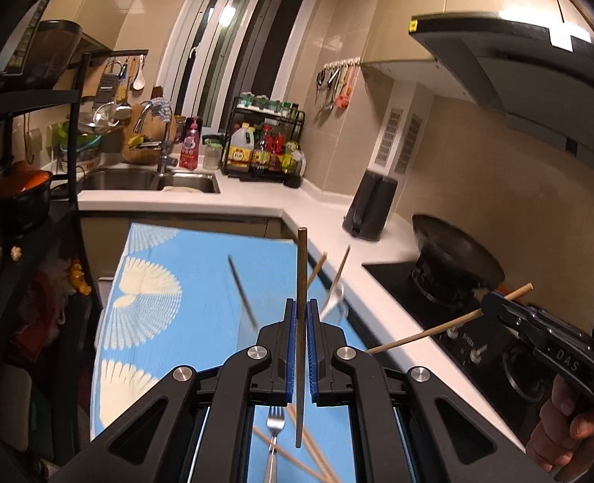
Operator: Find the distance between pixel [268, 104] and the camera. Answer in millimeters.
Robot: approx. 1111 mm
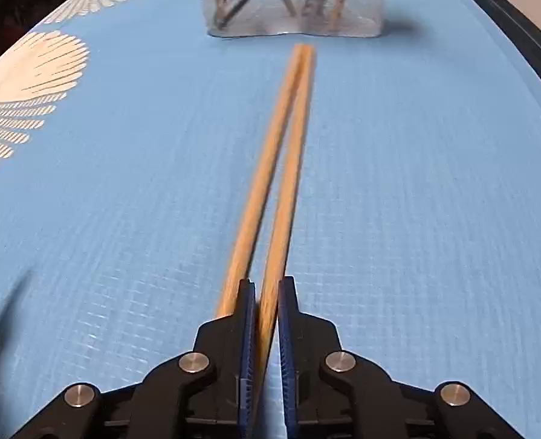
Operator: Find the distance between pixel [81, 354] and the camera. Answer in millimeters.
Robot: approx. 117 mm
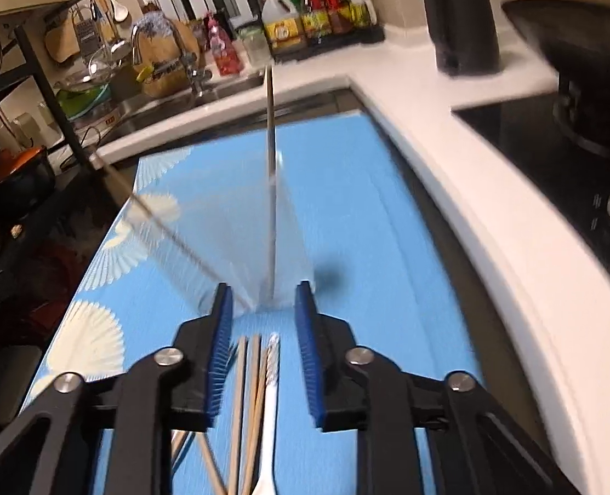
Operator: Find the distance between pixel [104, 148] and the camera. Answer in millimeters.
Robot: approx. 917 mm
